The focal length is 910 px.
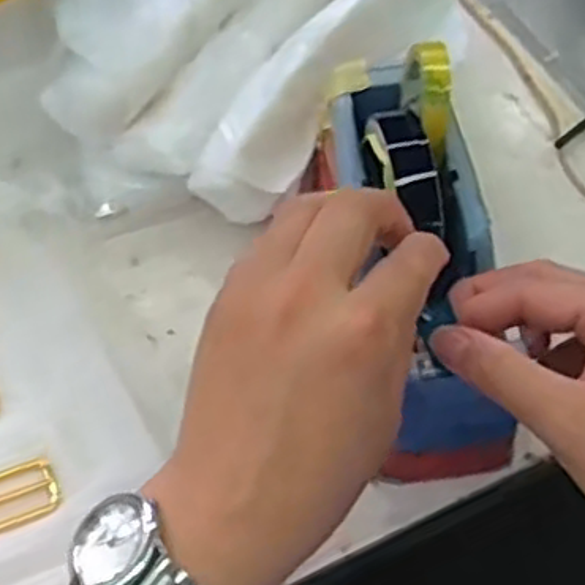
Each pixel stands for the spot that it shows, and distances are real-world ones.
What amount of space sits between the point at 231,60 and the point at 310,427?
288 millimetres

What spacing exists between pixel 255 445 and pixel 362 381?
4.4 cm

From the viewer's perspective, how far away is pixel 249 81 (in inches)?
20.66

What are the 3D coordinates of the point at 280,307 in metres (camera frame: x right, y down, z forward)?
(-0.005, 0.005, 0.336)

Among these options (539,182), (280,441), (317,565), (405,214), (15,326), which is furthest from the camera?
(539,182)

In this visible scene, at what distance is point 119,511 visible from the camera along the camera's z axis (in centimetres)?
34.2

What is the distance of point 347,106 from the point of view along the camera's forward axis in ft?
1.54

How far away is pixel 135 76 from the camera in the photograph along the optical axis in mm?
495

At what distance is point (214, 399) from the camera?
34.2 cm

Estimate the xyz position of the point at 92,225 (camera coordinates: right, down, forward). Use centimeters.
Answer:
(-11.7, -3.9, 52.8)

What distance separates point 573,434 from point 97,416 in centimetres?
23.2

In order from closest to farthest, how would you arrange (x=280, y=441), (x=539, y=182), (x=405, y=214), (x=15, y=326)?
(x=280, y=441), (x=405, y=214), (x=15, y=326), (x=539, y=182)

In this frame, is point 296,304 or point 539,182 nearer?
point 296,304

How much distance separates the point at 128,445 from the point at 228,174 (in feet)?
0.50

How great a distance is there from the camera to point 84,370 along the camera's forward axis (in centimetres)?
47.2

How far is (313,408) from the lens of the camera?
0.32 metres

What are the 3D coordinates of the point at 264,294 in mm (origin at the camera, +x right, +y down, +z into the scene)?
(-11, 1, 345)

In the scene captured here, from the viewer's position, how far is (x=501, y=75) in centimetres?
58.8

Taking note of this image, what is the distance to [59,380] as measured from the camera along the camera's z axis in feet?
1.56

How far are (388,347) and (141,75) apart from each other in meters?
0.25

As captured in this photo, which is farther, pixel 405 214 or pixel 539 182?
pixel 539 182

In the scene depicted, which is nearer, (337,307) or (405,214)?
(337,307)

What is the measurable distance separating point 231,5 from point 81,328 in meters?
0.22
